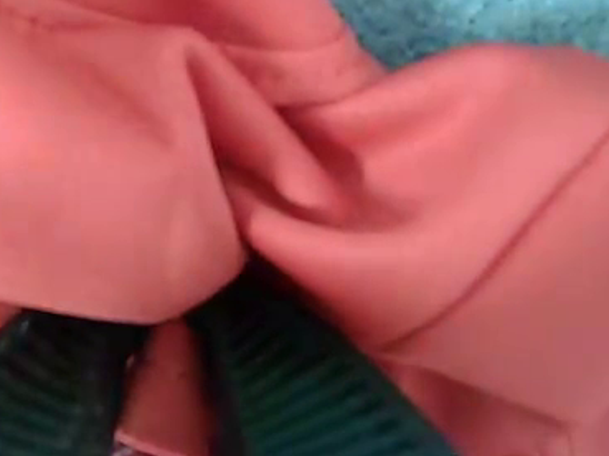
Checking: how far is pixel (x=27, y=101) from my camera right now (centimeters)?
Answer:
8.4 cm
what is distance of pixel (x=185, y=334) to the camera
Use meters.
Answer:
0.111 m
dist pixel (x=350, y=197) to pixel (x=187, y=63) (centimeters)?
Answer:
2.9 cm
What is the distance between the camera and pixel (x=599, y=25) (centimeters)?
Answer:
10.8 cm
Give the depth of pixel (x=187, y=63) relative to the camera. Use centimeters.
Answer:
9.0 cm
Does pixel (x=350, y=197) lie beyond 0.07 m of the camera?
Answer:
yes
